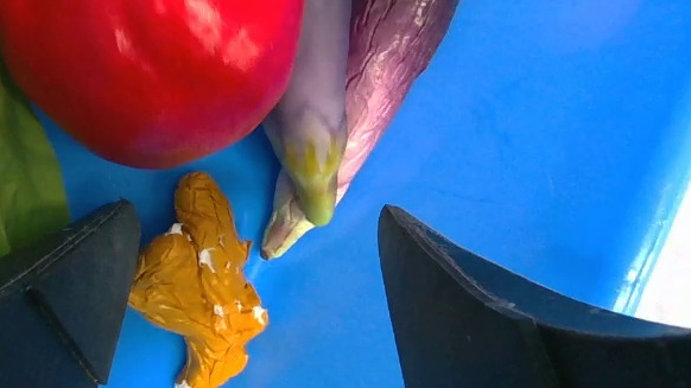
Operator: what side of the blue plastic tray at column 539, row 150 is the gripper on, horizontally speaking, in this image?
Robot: Left.
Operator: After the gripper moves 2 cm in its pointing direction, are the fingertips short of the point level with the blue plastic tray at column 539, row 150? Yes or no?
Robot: Yes.
